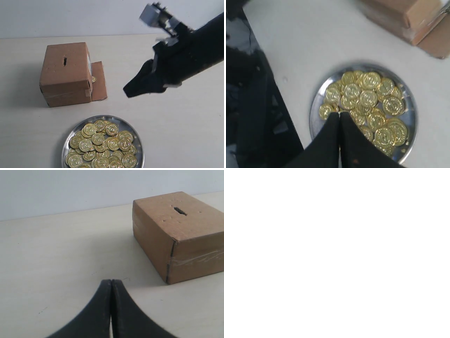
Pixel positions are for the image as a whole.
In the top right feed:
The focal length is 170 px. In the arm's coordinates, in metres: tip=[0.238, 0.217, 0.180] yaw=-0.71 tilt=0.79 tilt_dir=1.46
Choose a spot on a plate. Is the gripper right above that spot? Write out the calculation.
Plate: pixel (315, 115)
Spot straight below the gripper: (393, 126)
Gap right in the picture ≈ -0.155 m
Gap up in the picture ≈ 0.020 m
Picture right, in the arm's axes = (cos(yaw), sin(yaw)) = (cos(-0.71), sin(-0.71)) = (0.758, -0.652)
Picture up, in the arm's axes = (-sin(yaw), cos(yaw)) = (0.652, 0.758)
Move = gap right * picture right + gap up * picture up = -0.155 * (0.758, -0.652) + 0.020 * (0.652, 0.758) = (-0.104, 0.116) m
Goal = tip + move = (0.238, 0.217) + (-0.104, 0.116) = (0.134, 0.333) m
Length of the move = sqrt((-0.104)^2 + 0.116^2) = 0.156 m
Lined up (within 0.02 m)? 0.156 >= 0.02, so no
